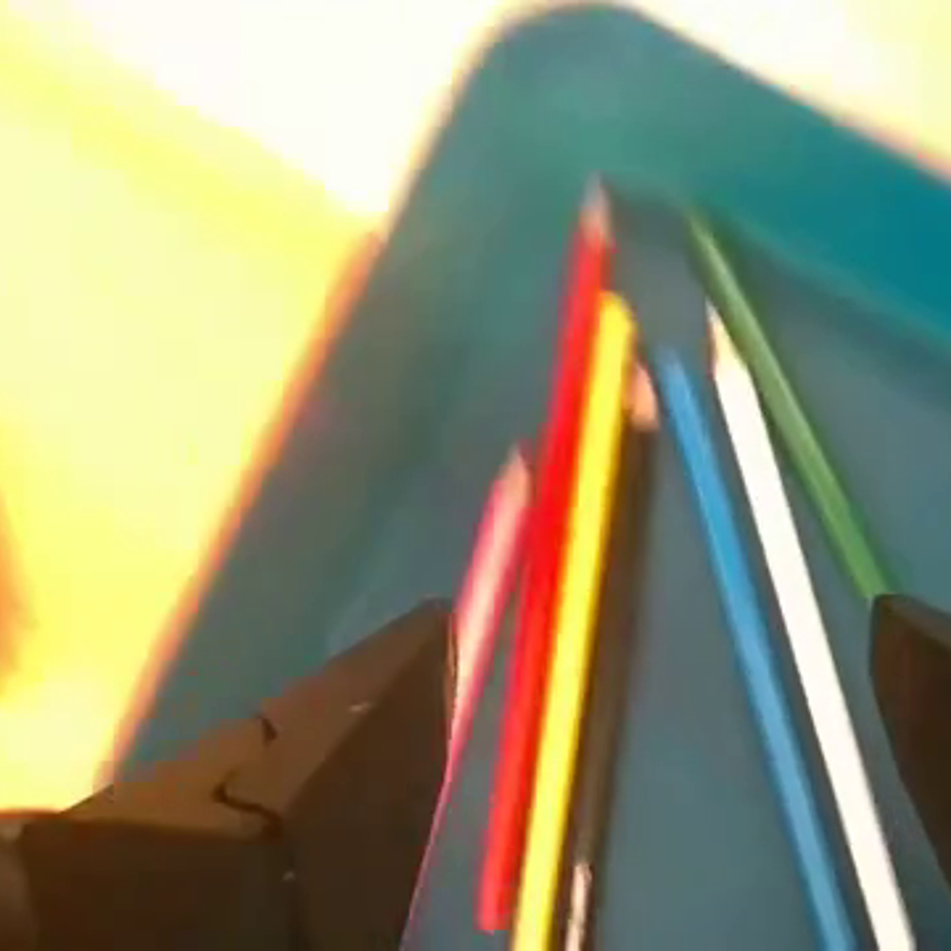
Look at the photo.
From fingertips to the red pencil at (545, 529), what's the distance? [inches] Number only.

3.5

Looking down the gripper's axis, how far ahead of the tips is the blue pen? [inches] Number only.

3.5

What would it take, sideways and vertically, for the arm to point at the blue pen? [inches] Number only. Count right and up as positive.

[0.5, 0.0]

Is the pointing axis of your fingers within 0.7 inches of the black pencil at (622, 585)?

nope

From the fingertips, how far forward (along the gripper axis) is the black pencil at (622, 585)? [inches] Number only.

3.1

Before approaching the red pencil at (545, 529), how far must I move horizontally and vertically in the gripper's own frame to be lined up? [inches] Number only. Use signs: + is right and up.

[-0.7, -0.9]

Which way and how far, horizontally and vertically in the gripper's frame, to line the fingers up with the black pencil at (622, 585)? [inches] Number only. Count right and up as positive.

[-0.1, -1.4]

